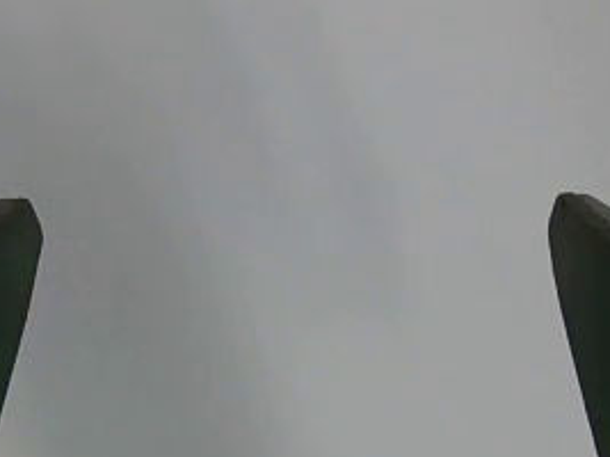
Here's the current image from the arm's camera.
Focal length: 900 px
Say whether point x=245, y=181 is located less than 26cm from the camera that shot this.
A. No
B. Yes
A
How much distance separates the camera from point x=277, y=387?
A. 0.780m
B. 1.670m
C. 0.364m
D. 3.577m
C
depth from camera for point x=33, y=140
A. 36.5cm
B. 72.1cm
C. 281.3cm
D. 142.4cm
A
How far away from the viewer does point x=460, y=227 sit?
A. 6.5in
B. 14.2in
B
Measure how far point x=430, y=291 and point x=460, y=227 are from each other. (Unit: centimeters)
2.8cm
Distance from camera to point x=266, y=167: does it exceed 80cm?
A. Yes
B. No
B
